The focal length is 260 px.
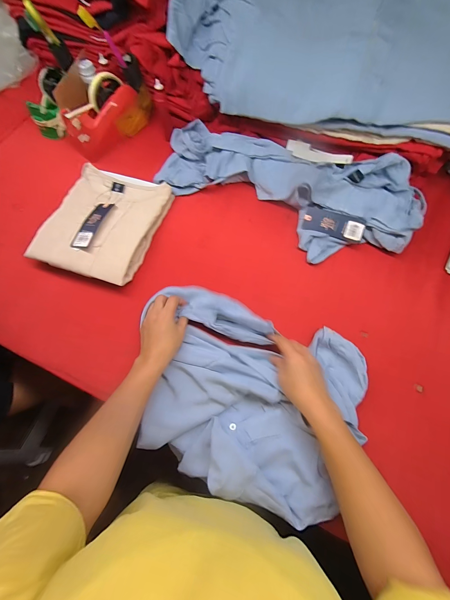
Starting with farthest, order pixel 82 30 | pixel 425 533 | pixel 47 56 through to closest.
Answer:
pixel 47 56 > pixel 82 30 > pixel 425 533

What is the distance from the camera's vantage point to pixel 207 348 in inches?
17.59

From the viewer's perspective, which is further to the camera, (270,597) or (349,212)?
(349,212)

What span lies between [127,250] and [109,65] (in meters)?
0.470

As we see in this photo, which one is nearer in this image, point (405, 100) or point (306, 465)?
point (306, 465)

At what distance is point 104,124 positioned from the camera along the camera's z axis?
1.974ft

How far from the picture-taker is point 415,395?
17.28 inches

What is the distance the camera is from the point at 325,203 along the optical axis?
0.536 m

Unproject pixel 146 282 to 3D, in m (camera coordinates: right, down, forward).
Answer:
(-0.166, -0.038, 0.539)

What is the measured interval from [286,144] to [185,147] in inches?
9.65

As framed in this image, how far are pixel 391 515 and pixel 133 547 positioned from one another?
277 mm

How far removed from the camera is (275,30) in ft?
1.595

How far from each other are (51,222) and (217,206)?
1.142 feet

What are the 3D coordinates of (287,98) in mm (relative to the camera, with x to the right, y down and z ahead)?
(127, -406, 514)

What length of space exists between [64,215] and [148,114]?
1.170 feet

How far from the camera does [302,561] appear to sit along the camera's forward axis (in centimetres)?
24.5

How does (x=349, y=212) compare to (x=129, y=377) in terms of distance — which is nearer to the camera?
(x=129, y=377)

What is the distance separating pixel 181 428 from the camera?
1.382 feet

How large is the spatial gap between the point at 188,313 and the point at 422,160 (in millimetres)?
557

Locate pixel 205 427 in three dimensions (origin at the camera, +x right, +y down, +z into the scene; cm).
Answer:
(-3.2, 20.6, 41.4)

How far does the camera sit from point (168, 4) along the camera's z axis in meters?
0.498

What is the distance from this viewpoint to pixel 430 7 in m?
0.456

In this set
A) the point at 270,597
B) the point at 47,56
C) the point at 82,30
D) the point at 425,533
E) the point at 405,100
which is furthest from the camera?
the point at 47,56
